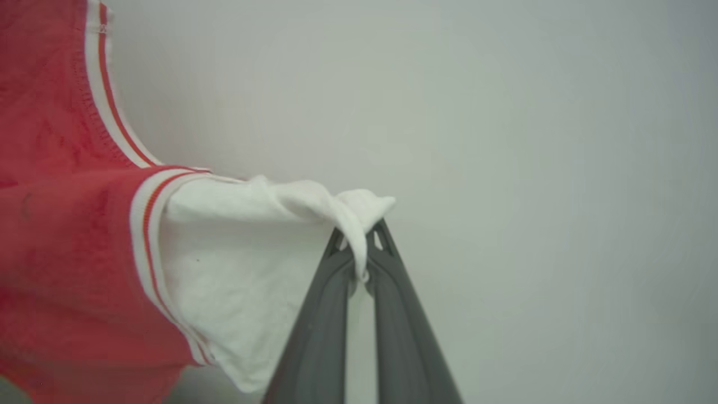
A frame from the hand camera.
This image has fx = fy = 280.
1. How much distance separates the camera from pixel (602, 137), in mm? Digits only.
223
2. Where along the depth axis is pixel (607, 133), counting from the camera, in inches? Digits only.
8.7
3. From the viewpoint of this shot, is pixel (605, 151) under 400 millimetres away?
yes
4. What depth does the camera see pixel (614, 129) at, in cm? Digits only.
21.9
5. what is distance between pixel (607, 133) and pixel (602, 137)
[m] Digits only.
0.004
